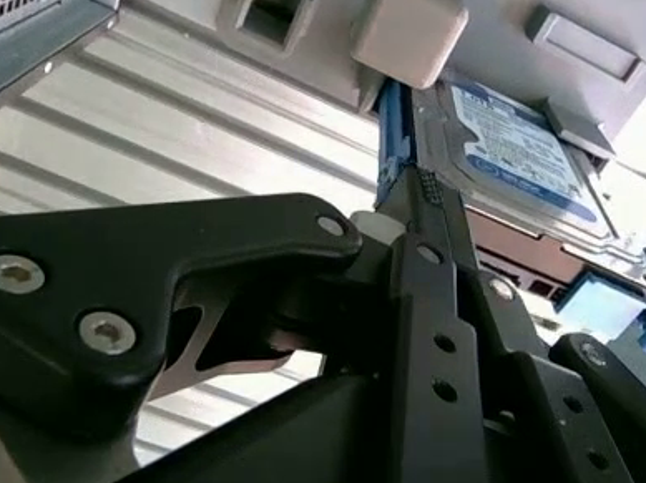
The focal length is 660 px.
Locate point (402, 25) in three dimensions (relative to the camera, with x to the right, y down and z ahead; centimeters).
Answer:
(2.4, -6.4, 19.3)

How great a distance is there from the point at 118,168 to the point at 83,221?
1.040 ft

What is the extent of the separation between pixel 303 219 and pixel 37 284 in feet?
0.15

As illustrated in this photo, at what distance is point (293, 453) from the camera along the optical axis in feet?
0.24

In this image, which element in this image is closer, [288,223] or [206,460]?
[206,460]

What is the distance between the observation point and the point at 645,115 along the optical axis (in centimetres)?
34.7

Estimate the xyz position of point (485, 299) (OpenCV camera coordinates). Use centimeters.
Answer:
(2.9, 1.0, 11.6)

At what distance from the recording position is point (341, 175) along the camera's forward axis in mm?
383

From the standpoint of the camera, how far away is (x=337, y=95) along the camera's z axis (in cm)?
35.4

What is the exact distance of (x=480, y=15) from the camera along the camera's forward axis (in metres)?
0.32

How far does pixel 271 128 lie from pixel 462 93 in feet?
0.38

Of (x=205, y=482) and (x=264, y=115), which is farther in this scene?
(x=264, y=115)

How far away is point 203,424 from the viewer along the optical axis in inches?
19.61

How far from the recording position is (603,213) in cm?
25.7

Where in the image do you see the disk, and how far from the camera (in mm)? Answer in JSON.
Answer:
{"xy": [518, 156], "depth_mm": 267}

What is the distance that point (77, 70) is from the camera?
14.27 inches

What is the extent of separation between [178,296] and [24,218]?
0.02 meters

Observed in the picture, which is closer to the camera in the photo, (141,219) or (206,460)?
(206,460)
